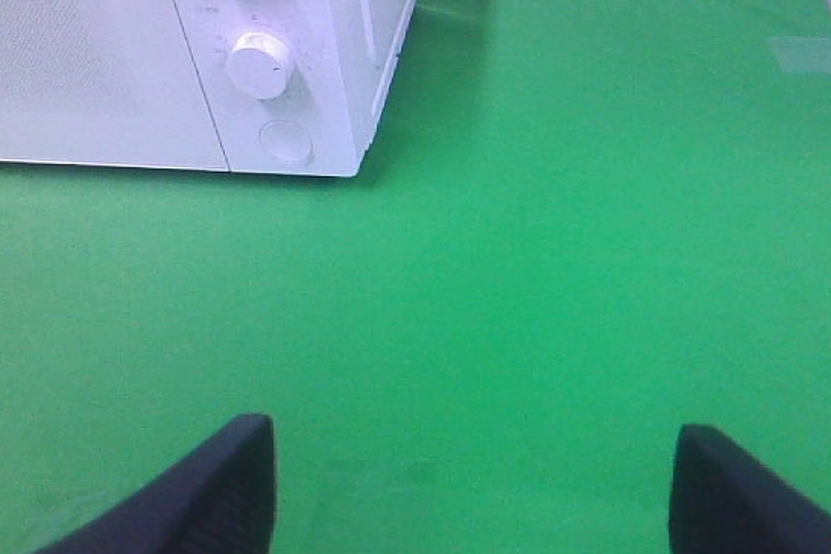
the round button seen at x=286, y=141 left-right relation to gripper: left
the white microwave seen at x=239, y=55 up/down offset (gripper frame) (m): 0.033 up
the white microwave seen at x=239, y=55 left-right offset (m): 0.133 to the left
end effector to the round button seen at x=286, y=141 axial (m): 0.407
